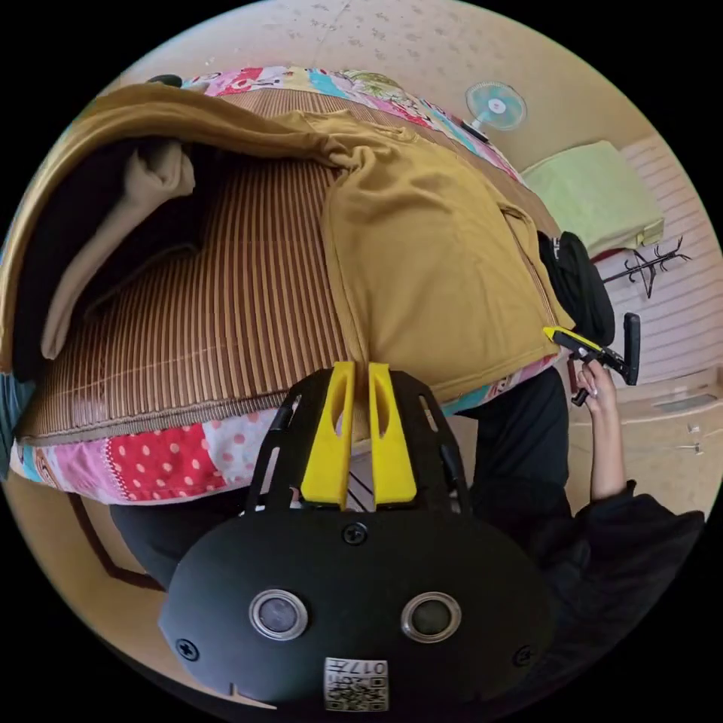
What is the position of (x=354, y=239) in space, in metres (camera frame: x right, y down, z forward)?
(-0.012, -0.148, 0.219)

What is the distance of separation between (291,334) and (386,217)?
20.3 cm

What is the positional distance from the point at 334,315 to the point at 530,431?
0.486 meters

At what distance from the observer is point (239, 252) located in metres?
0.171

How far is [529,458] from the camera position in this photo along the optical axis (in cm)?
36.1

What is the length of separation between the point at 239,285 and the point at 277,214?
0.103 meters

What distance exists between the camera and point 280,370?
0.172 meters

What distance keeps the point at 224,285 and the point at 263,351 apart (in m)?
0.075

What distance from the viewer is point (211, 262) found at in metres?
0.159

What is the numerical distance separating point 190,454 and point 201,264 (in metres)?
0.178

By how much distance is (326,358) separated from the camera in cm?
19.0

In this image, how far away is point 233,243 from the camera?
0.553 ft

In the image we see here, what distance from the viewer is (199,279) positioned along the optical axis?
6.10 inches

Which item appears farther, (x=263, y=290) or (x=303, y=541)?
(x=263, y=290)

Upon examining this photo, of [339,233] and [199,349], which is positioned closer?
[199,349]

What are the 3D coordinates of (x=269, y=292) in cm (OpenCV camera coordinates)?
(-8.8, -7.1, 18.0)

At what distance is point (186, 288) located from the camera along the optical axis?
15.2 cm

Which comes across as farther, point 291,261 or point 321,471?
point 291,261

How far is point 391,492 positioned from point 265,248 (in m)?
0.231

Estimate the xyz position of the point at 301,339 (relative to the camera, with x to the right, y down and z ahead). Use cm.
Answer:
(-5.6, -2.7, 18.5)

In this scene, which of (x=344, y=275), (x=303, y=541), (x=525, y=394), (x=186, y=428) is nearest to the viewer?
(x=303, y=541)

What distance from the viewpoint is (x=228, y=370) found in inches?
6.07

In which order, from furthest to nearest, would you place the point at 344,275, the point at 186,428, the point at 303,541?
the point at 344,275
the point at 186,428
the point at 303,541
